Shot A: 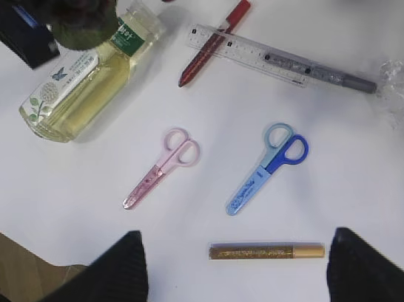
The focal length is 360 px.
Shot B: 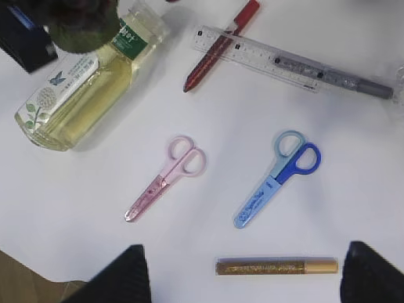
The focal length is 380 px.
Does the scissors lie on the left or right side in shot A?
right
